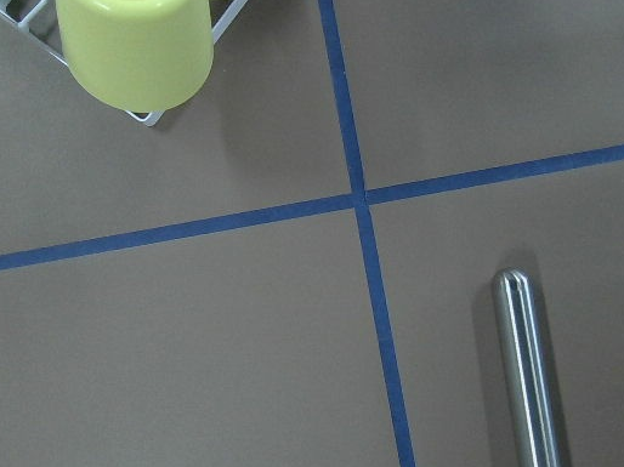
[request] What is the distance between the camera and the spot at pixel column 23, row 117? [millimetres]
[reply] 382
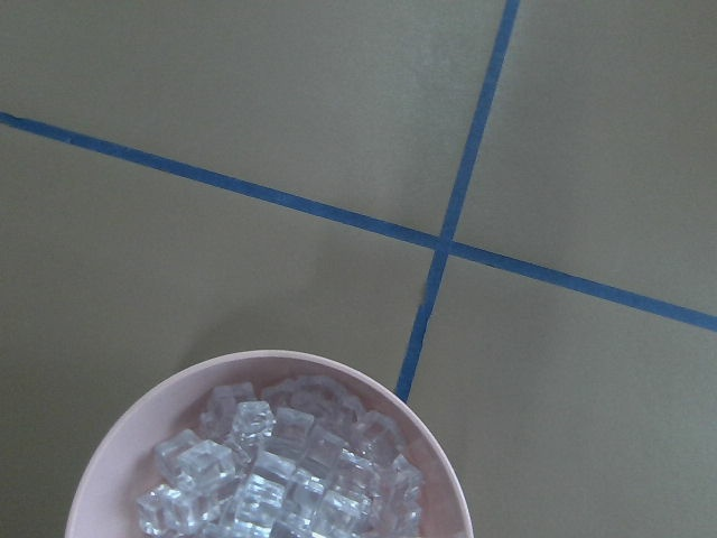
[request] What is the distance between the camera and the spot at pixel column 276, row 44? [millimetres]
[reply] 398
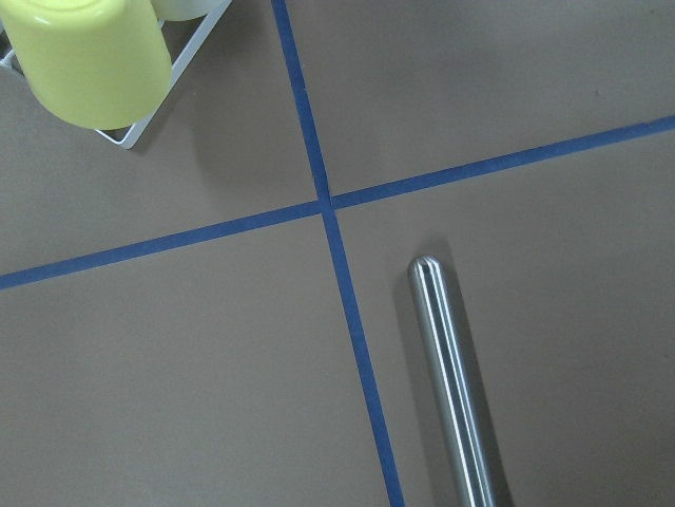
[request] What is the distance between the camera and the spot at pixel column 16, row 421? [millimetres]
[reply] 346
